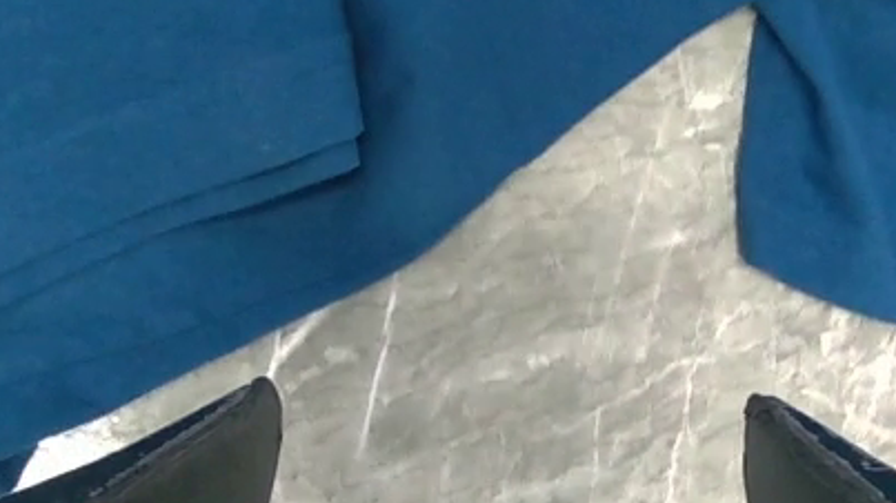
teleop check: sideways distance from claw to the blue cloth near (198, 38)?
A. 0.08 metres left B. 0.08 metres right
A
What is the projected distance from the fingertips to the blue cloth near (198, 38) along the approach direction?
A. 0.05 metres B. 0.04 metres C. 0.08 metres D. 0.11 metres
D
